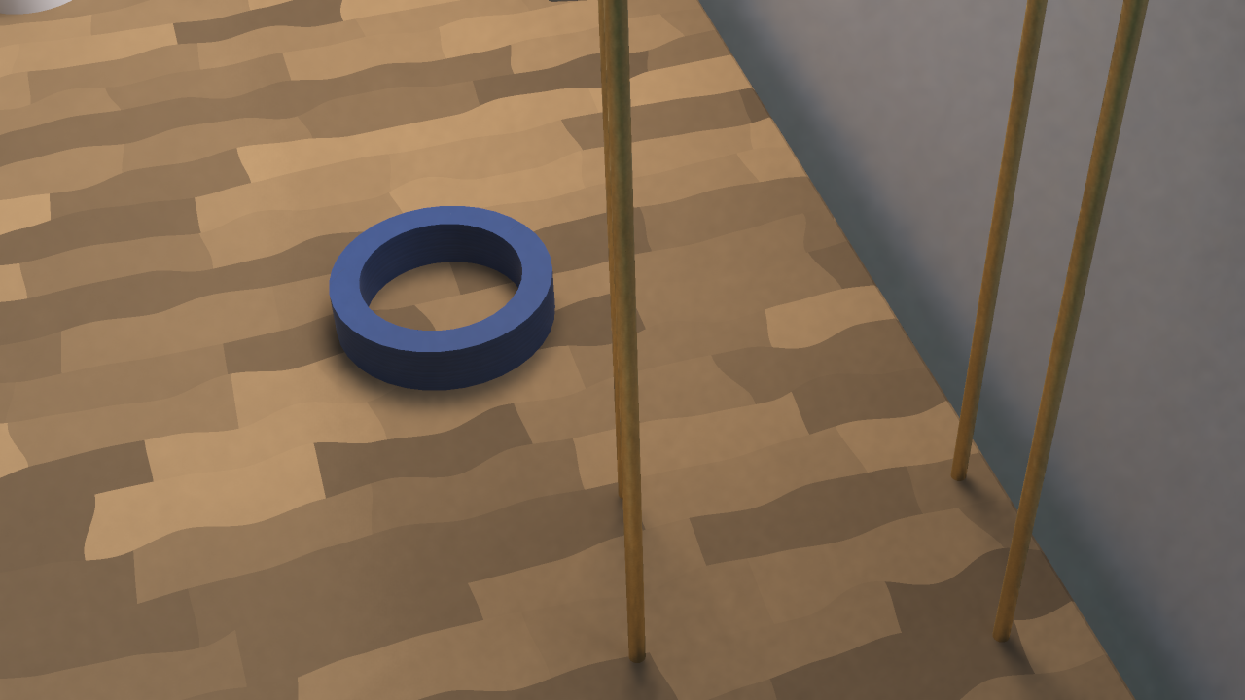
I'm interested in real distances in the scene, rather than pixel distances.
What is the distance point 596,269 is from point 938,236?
0.539 ft

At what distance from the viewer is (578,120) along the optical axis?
0.91 meters

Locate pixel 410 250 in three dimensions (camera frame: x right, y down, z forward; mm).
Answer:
(-103, -48, 811)

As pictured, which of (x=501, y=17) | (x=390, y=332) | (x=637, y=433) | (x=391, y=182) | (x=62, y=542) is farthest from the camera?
(x=501, y=17)

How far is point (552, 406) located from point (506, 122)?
22.0 cm

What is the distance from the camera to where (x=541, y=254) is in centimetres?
78.8

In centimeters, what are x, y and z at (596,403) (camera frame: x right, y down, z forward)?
(-1.2, 2.4, 74.9)

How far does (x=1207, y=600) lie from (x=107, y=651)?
0.42 meters

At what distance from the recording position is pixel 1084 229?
0.51m

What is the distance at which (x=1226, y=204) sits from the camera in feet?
1.78

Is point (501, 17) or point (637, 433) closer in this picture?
point (637, 433)

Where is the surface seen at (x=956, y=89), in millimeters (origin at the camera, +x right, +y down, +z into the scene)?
(145, -113, 726)

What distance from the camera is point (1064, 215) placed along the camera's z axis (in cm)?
65.4

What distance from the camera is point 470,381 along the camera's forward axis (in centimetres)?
75.7

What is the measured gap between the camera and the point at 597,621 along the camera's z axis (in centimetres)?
66.1

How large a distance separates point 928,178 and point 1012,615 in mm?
229

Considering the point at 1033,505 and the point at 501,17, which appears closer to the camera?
the point at 1033,505

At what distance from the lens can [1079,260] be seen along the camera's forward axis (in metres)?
0.52

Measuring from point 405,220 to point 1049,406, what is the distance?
0.36m

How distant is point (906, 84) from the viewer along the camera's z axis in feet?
2.56

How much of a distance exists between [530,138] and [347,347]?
0.19 meters

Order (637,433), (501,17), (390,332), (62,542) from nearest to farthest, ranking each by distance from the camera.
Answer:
(637,433), (62,542), (390,332), (501,17)
